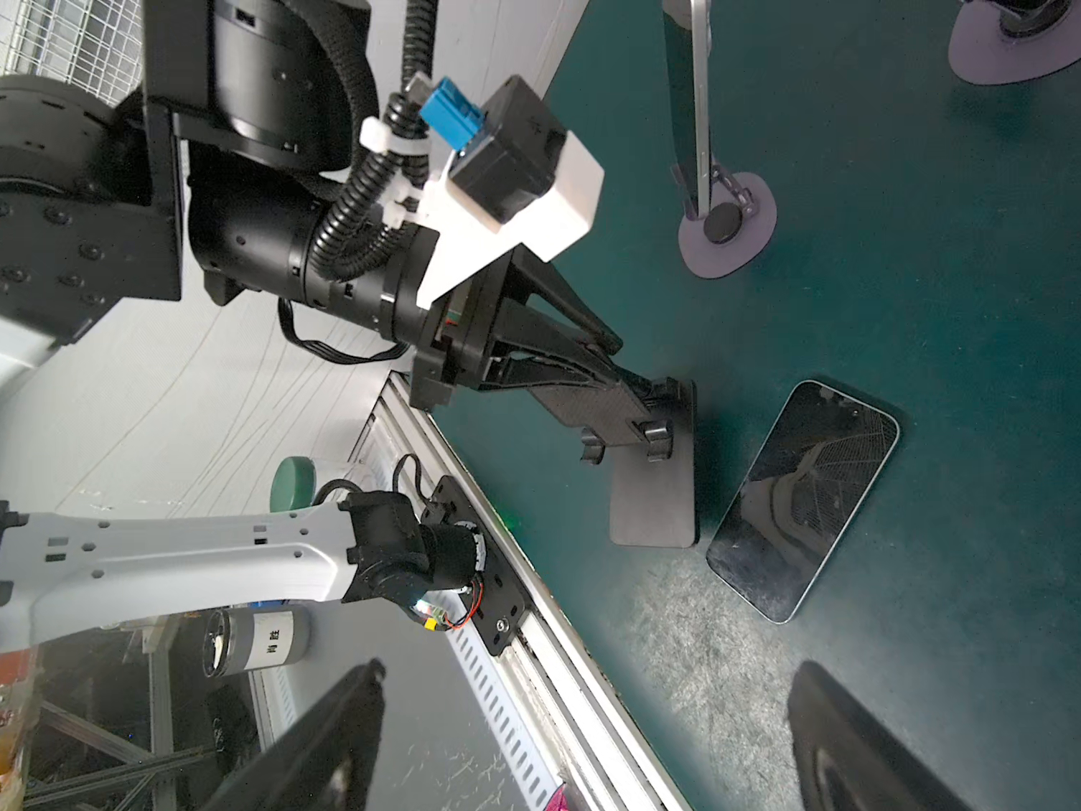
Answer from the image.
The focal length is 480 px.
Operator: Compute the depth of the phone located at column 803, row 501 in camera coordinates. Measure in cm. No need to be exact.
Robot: roughly 32cm
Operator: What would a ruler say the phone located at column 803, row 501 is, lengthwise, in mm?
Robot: roughly 148mm
